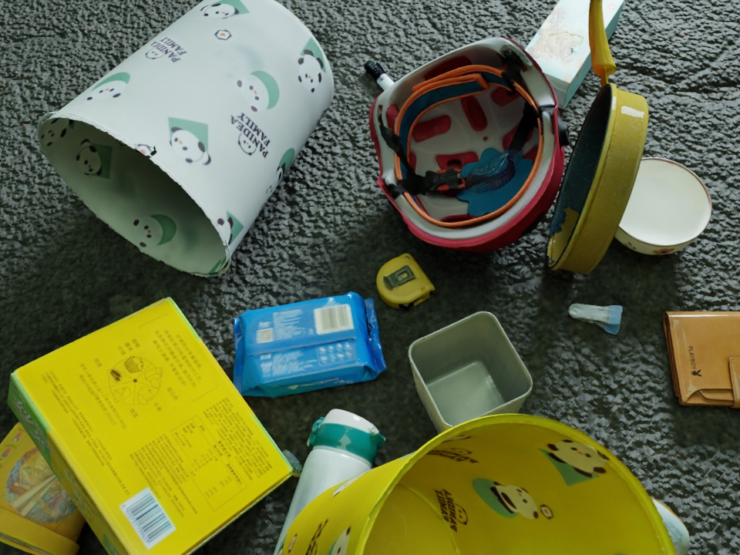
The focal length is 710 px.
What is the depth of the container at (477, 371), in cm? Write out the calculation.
Edge pixels: (419, 397), (517, 352)
Physical size: about 10.4 cm
Size in pixels = sqrt((517 - 419)^2 + (397 - 352)^2) = 108 px
Depth = focal length * physical size / size in pixels = 710 * 10.4 / 108 = 68.4 cm
